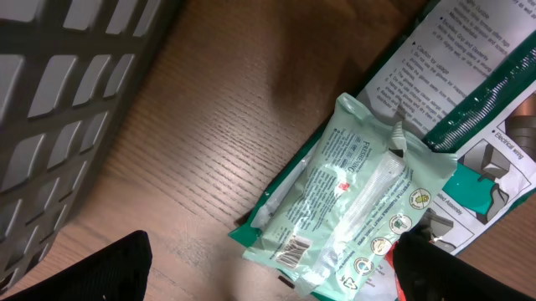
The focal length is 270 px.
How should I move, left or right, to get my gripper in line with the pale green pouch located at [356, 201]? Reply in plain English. The pale green pouch located at [356, 201] lies to the gripper's right.
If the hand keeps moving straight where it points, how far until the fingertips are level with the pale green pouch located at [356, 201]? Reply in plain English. Depth-wise, along the approach, the pale green pouch located at [356, 201] lies in front of the fingers by 2.6 inches.
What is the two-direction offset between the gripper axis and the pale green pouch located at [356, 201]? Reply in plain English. To line the gripper up with the pale green pouch located at [356, 201] in its own frame, it should move 2.1 inches to the right and 1.1 inches down.
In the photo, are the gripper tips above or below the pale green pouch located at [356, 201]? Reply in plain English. The gripper tips appear below the pale green pouch located at [356, 201] in the photo.
